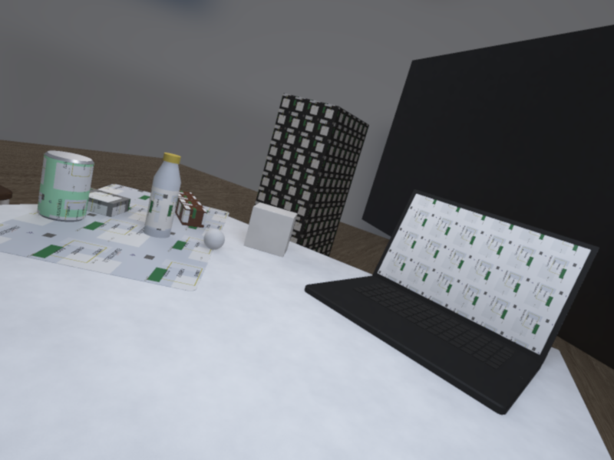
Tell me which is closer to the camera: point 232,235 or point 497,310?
point 497,310

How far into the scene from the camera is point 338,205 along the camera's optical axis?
2.480 metres

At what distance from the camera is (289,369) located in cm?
42.6

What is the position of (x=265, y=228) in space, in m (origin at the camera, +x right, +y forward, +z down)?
(-0.088, 0.806, -0.002)

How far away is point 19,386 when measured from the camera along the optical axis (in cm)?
30.3

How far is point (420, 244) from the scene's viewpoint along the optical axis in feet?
2.585

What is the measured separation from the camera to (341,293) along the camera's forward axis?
67.0cm

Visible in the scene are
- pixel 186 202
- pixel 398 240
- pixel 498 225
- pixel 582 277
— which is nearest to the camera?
pixel 582 277

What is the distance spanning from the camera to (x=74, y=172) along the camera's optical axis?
644 mm

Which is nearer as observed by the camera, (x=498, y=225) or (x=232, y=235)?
(x=498, y=225)

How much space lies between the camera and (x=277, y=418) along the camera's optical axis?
1.141 feet

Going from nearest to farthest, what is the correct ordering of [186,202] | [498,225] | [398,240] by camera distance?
1. [498,225]
2. [398,240]
3. [186,202]

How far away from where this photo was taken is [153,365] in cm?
37.0

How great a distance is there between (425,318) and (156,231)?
51.1cm

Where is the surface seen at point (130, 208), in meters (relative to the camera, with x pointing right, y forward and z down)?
(-0.390, 0.846, -0.047)

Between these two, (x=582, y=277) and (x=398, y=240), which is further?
(x=398, y=240)

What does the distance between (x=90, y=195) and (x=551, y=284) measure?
0.865 metres

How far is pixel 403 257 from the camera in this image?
0.801 metres

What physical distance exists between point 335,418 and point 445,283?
449 mm

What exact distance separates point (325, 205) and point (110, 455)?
80.02 inches

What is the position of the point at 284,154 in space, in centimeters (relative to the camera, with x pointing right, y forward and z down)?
(-12.5, 211.1, -41.8)

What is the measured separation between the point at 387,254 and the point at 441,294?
14.1cm

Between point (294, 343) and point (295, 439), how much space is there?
6.24 inches
